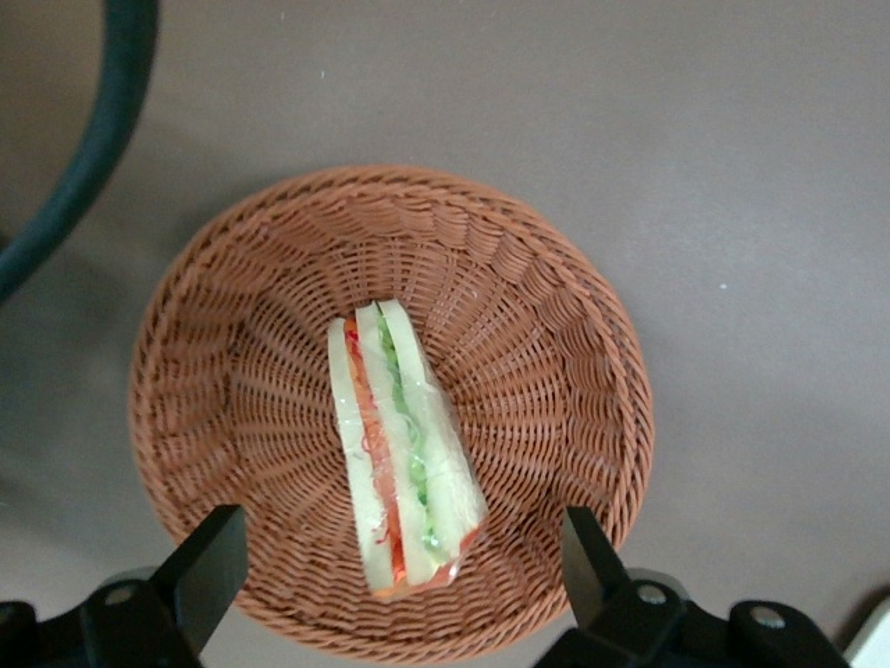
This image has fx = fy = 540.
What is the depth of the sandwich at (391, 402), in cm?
28.1
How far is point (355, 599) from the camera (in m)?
0.349
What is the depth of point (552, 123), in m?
0.309
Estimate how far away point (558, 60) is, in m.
0.302
